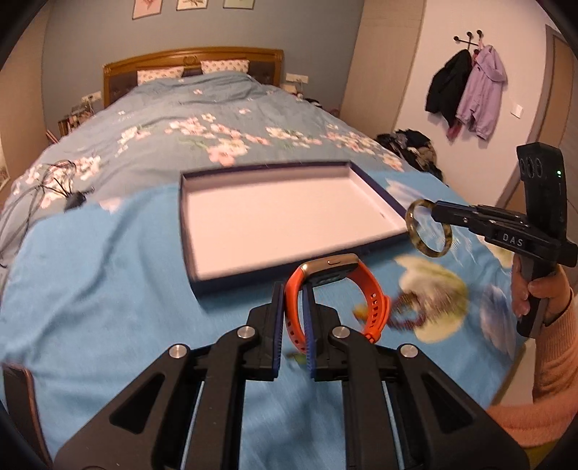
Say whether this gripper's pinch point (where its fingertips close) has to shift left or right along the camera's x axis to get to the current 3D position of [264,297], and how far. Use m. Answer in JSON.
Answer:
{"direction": "left", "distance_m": 0.025}

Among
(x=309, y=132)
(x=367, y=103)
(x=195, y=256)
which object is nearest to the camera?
(x=195, y=256)

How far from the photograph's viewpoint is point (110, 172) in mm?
418

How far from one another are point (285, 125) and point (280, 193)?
732 millimetres

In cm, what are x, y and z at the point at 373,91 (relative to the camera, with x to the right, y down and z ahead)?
(84.8, -146.9, 186.1)

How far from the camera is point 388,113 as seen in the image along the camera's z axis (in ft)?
5.876

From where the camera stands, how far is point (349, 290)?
226 mm

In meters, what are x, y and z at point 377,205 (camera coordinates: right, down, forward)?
(0.144, -0.046, 0.353)

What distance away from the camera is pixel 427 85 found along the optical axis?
1.283 m

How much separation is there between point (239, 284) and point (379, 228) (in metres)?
0.215

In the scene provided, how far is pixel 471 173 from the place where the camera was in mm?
1176

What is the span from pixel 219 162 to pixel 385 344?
1.610ft

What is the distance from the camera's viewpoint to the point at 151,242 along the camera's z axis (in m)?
0.223

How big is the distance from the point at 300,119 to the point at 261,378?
1.155 m

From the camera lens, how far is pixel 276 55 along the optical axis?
5.544 feet

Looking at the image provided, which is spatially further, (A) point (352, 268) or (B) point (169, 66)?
(B) point (169, 66)

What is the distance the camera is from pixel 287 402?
13.5 cm

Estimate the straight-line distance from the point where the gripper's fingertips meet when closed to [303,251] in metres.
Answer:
0.126

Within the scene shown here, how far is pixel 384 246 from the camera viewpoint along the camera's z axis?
0.922ft

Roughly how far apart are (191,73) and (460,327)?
228.2 centimetres

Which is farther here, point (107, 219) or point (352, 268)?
point (107, 219)

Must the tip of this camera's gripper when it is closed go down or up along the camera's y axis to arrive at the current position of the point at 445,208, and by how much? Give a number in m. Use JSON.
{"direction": "up", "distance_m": 0.060}

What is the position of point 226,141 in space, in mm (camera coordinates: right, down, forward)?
(-183, -257, 573)

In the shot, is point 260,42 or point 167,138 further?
point 260,42

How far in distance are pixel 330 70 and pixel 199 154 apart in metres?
2.355

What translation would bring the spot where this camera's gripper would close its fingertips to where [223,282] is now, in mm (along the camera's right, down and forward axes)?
(-61, 10, 62)

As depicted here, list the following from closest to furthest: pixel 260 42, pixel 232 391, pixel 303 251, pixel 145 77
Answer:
1. pixel 232 391
2. pixel 303 251
3. pixel 145 77
4. pixel 260 42
